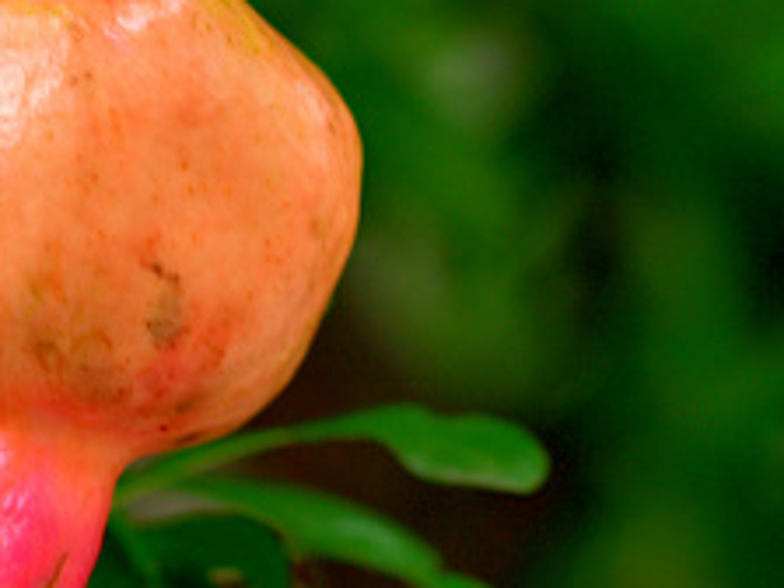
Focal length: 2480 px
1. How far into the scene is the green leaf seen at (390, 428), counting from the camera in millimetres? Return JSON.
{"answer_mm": 383}
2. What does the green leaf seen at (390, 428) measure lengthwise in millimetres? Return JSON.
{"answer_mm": 64}
